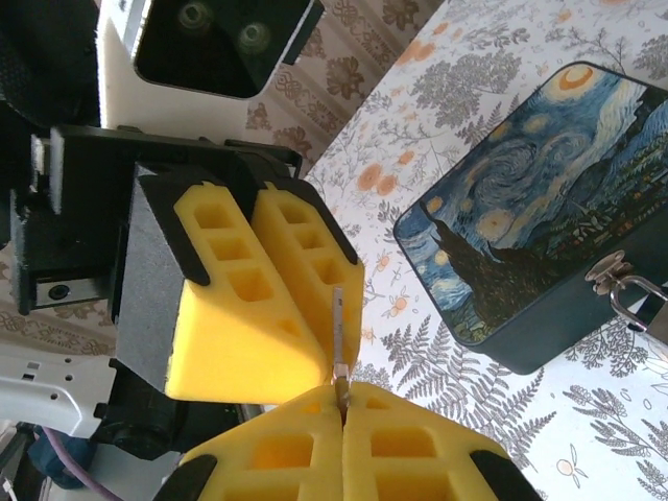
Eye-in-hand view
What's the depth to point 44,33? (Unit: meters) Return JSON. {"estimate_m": 0.146}
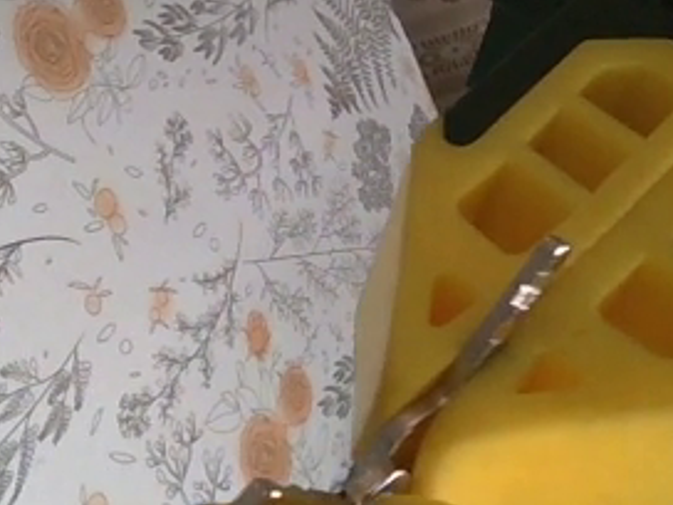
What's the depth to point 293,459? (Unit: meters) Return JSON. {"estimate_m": 0.459}
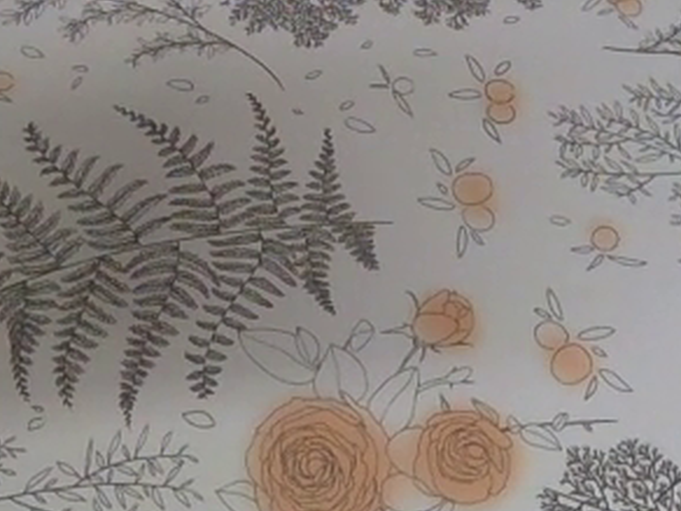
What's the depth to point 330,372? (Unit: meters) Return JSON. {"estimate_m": 0.266}
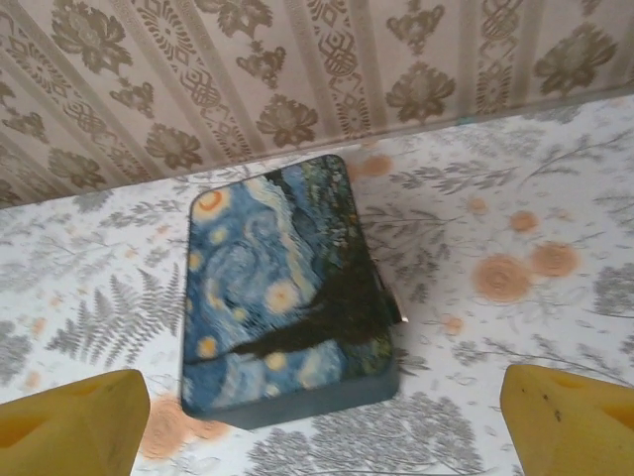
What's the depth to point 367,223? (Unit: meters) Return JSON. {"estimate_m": 0.350}
